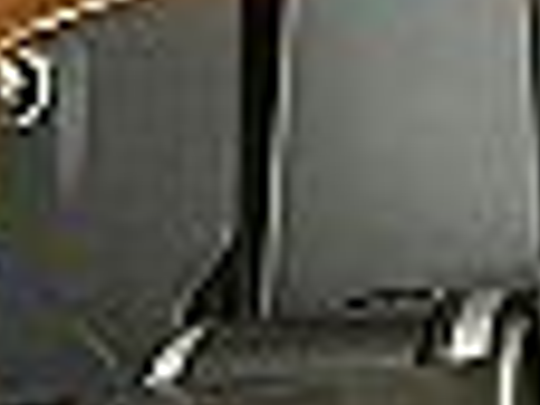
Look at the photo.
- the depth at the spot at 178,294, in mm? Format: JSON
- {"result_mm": 534}
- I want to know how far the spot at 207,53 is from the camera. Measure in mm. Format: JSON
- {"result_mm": 558}
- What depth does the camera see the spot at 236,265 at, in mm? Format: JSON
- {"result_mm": 517}
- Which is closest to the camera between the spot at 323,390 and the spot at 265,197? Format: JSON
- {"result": "spot at 323,390"}
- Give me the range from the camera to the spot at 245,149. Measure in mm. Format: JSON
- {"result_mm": 535}
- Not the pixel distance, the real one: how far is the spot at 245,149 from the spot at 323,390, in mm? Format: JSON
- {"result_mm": 287}
